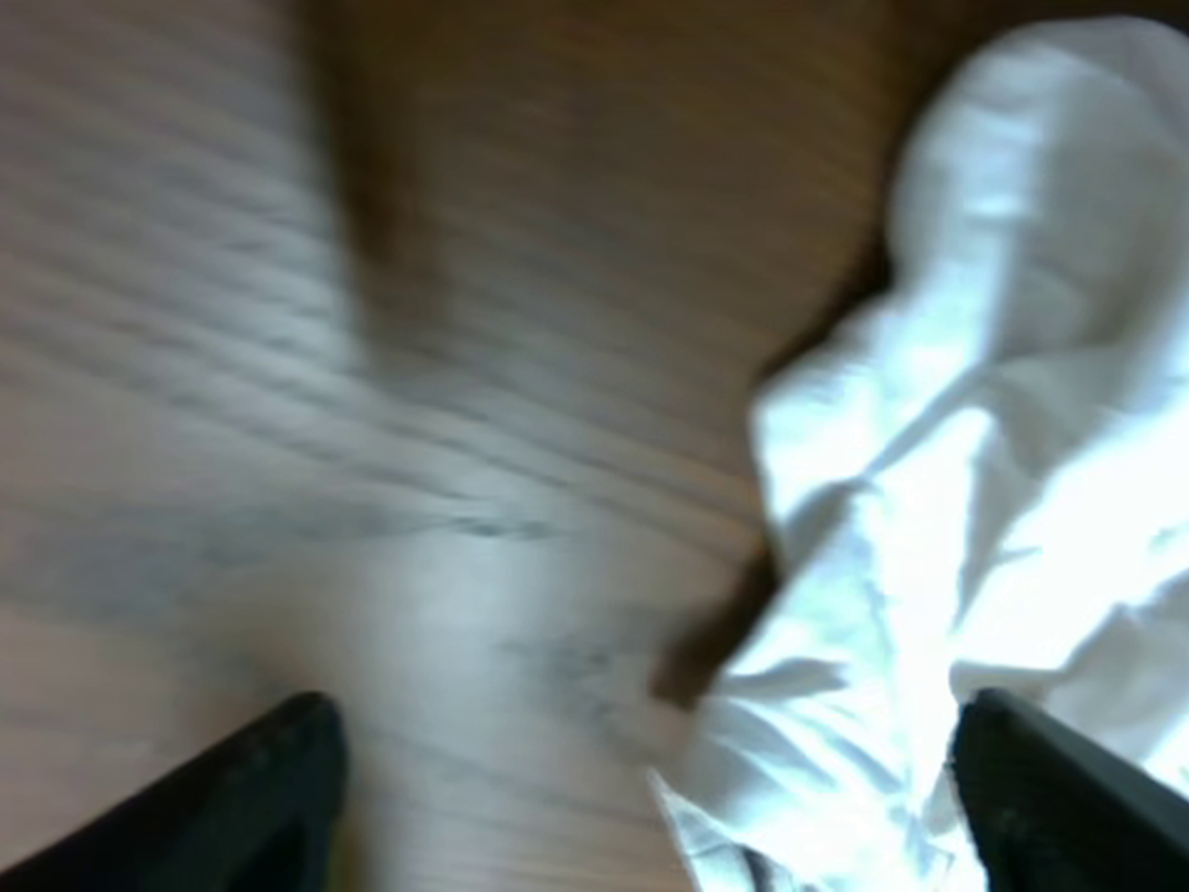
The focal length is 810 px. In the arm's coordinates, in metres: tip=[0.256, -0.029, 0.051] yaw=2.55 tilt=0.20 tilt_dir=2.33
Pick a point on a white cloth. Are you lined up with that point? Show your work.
White cloth: at (1101, 442)
Going straight down, the gripper lands at: (583, 463)
Offset right in the image ≈ 0.083 m
Offset up in the image ≈ 0.013 m
Image right, in the arm's axes = (cos(yaw), sin(yaw)) = (cos(2.55), sin(2.55)) = (-0.830, 0.558)
Image up, in the arm's axes = (-sin(yaw), cos(yaw)) = (-0.558, -0.830)
Move = offset right × image right + offset up × image up = 0.083 × (-0.830, 0.558) + 0.013 × (-0.558, -0.830) = (-0.076, 0.036) m
Target = tip + move = (0.256, -0.029) + (-0.076, 0.036) = (0.180, 0.007) m
Length of the move = √((-0.076)² + 0.036²) = 0.084 m
Lined up (within 0.02 m)? 0.084 ≥ 0.02, so no
